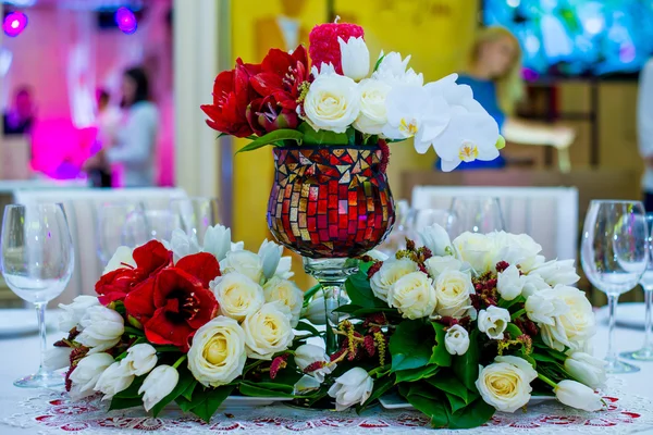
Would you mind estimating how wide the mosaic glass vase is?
0.16 m

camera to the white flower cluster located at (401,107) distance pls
1.73 m

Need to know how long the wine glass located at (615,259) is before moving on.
0.25 m

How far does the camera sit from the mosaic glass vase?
1.78 m

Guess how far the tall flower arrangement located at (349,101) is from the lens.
1.72 m

